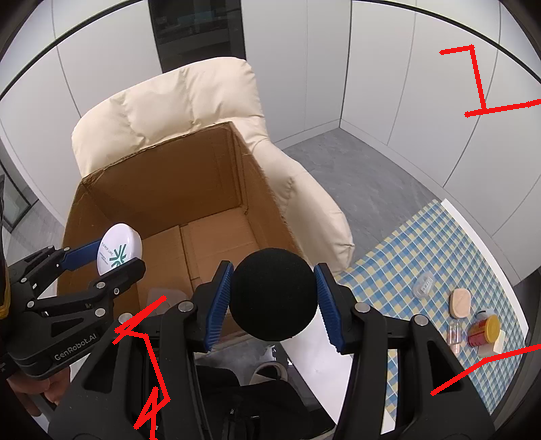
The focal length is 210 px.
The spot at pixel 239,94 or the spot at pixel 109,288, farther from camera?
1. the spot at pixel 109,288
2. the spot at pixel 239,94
2
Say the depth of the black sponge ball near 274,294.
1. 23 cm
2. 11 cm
2
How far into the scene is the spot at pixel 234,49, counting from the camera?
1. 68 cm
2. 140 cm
1
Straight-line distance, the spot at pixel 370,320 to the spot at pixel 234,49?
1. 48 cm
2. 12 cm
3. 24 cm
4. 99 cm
4
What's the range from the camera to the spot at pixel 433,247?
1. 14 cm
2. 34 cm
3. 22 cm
2
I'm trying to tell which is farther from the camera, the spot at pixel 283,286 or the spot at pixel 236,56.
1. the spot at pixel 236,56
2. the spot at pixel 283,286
1
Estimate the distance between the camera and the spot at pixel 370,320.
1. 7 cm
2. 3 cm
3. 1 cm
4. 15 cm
1
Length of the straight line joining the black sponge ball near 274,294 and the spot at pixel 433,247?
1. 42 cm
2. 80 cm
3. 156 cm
1
